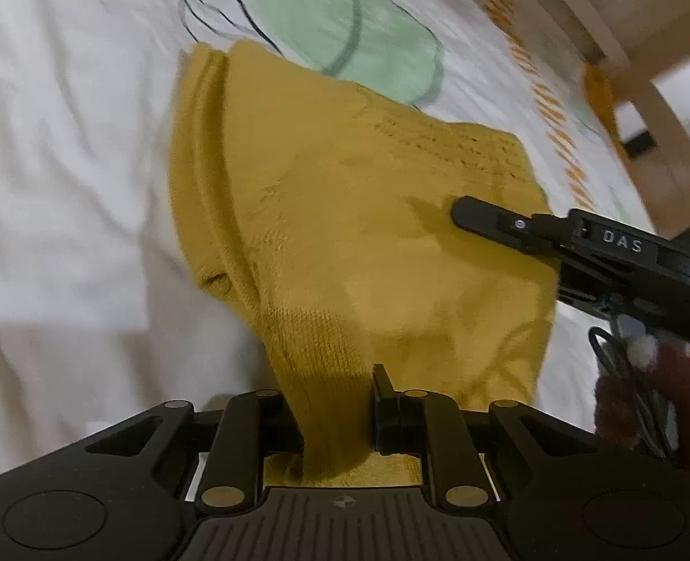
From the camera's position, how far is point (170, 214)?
0.514 ft

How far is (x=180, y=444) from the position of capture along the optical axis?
0.265 feet

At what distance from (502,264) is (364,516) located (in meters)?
0.166

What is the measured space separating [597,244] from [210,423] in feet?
0.550

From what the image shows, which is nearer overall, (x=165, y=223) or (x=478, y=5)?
(x=165, y=223)

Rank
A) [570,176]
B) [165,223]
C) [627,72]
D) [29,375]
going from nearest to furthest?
1. [29,375]
2. [165,223]
3. [570,176]
4. [627,72]

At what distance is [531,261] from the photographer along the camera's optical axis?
20.2 cm

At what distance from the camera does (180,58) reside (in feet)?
0.635

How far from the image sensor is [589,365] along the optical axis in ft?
1.110

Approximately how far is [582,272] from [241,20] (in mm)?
279

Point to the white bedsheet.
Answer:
[27, 143]

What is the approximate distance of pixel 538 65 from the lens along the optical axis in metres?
0.732

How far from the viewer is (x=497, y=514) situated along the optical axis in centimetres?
5.7

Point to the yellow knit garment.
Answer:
(348, 221)

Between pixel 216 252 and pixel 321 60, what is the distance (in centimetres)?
20.9

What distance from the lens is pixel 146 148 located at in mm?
161

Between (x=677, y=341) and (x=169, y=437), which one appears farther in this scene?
(x=677, y=341)

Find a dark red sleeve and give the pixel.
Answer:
[681,410]

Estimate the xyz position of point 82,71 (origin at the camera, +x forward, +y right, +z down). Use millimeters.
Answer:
(150, -127, -101)

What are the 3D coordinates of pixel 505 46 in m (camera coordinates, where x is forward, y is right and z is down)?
(0.643, 0.302, -0.439)
